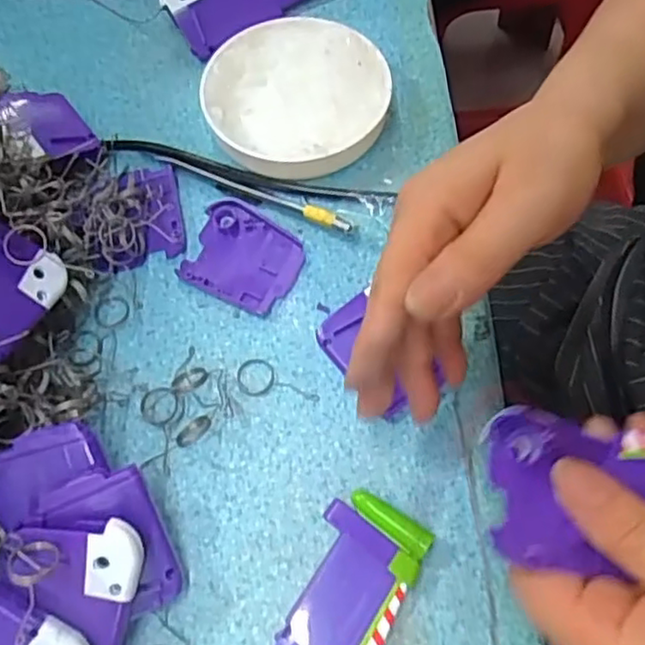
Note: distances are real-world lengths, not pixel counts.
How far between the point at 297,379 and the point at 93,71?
0.244 m

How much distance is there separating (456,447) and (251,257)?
0.459 feet

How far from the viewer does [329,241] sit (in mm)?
352

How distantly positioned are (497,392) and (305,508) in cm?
10.5

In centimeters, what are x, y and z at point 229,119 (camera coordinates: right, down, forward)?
(-5.5, -11.9, 36.8)

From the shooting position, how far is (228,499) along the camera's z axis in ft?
1.013

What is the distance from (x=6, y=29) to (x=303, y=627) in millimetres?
404

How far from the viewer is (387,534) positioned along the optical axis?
0.293m

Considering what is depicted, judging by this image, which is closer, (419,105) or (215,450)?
(215,450)

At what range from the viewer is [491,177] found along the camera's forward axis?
0.794ft

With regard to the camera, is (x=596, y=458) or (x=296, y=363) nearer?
(x=596, y=458)

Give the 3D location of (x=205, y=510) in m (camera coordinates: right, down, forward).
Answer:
(-0.054, 0.082, 0.308)

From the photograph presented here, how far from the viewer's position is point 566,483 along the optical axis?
0.242 metres

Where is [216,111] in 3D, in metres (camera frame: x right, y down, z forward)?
(-0.062, -0.123, 0.364)

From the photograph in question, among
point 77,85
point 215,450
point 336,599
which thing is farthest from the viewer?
point 77,85

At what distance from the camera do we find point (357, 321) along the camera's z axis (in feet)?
1.080

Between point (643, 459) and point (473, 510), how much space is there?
0.077 meters

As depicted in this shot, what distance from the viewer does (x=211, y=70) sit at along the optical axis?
371 millimetres

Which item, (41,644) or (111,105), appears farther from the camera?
(111,105)

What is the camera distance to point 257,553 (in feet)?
0.985

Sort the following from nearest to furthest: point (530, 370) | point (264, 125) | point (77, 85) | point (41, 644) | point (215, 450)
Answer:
point (41, 644) < point (215, 450) < point (264, 125) < point (77, 85) < point (530, 370)

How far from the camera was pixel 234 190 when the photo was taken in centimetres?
35.9

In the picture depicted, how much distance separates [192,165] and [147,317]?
0.302 feet
